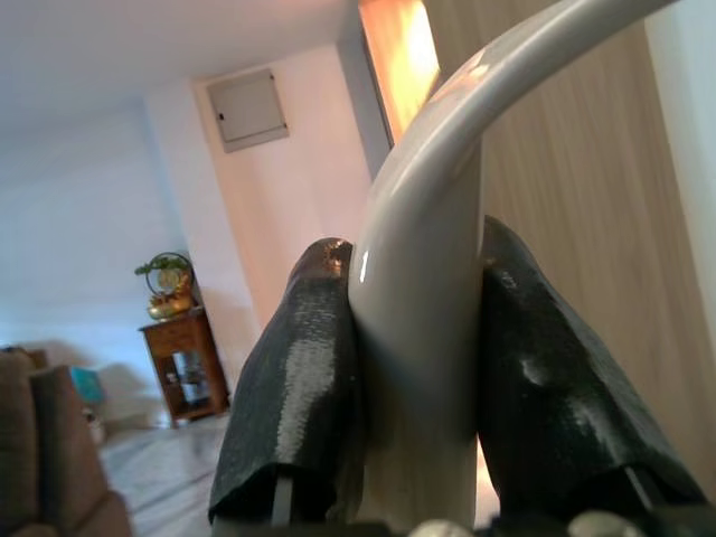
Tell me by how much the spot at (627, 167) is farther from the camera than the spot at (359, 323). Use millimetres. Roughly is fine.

942

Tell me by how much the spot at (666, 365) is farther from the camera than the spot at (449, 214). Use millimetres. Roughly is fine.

969

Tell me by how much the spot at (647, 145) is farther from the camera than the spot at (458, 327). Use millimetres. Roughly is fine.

931

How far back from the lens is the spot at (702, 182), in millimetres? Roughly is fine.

918

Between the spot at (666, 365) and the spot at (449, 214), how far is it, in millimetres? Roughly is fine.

1215

